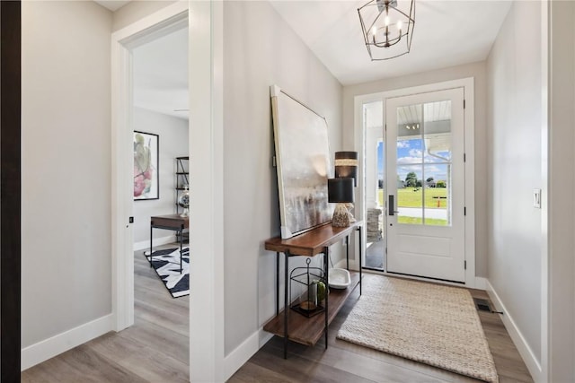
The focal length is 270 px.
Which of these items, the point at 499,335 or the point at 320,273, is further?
the point at 320,273

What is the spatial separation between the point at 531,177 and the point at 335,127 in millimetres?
2245

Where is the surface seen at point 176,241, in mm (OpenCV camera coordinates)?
(-2357, 1069, 5637)

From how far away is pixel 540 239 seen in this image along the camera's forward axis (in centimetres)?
155

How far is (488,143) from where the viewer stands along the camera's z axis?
2.98 m

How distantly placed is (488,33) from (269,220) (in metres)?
2.77

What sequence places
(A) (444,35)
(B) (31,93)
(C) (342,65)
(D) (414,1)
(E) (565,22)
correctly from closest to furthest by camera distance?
(E) (565,22) < (B) (31,93) < (D) (414,1) < (A) (444,35) < (C) (342,65)

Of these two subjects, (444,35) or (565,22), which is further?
(444,35)

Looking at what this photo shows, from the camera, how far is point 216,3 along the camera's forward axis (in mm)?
1546

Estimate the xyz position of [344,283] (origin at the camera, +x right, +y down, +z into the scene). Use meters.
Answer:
(0.57, 0.92, 2.65)

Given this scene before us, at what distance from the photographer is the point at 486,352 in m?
1.88

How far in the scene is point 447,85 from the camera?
10.7ft

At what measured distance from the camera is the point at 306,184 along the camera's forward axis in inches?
96.6

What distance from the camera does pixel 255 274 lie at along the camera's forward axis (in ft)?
6.26

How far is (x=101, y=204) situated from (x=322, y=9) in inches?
95.4

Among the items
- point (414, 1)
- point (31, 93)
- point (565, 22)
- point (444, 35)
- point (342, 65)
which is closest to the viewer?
point (565, 22)

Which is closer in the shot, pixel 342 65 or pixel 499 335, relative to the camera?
pixel 499 335

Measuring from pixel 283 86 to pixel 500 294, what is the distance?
2.80 m

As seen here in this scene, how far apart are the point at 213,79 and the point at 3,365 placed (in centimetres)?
141

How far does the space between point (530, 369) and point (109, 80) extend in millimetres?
3682

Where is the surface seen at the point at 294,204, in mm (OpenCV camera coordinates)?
(56, 105, 2207)

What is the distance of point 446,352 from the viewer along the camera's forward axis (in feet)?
6.18

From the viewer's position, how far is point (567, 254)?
1413mm
